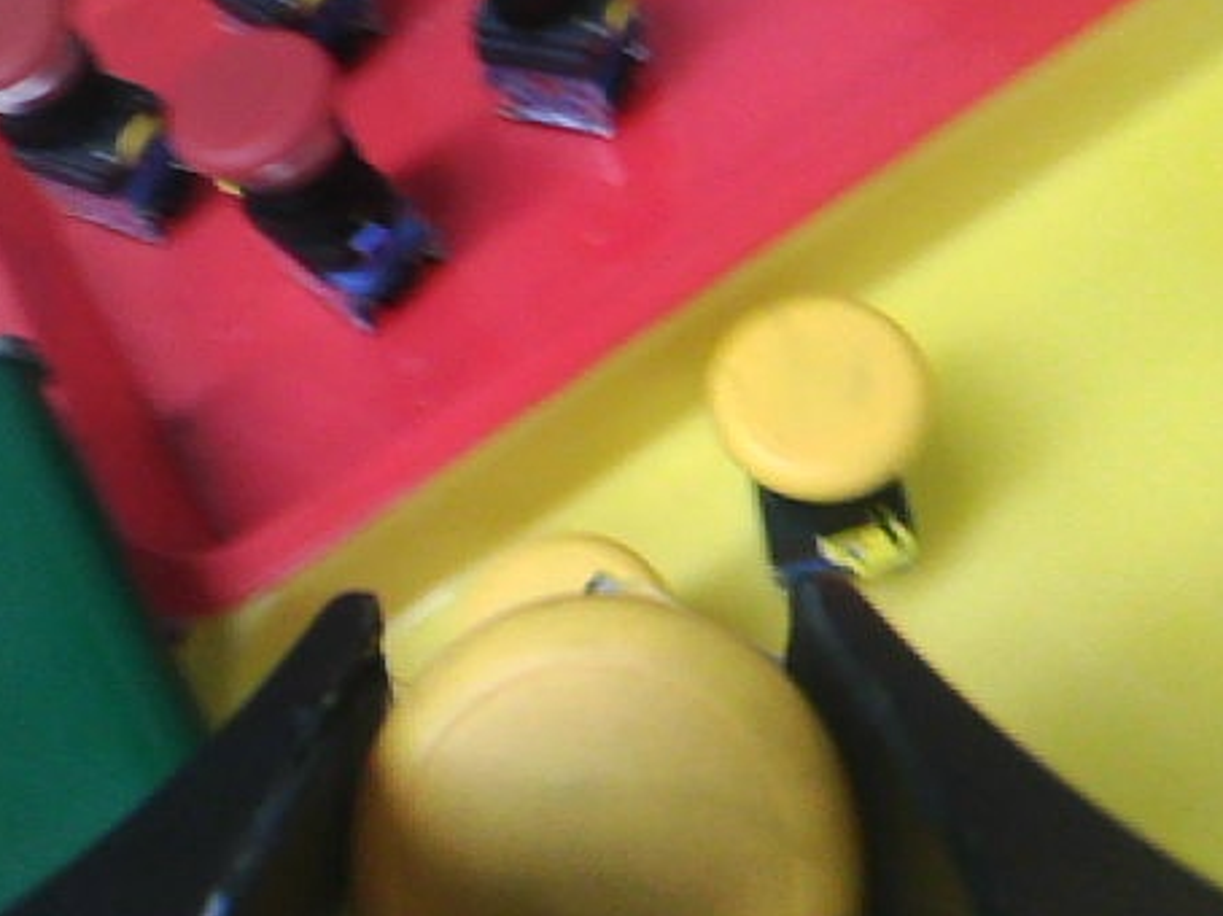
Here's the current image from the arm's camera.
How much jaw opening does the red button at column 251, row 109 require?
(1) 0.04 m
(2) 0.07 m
1
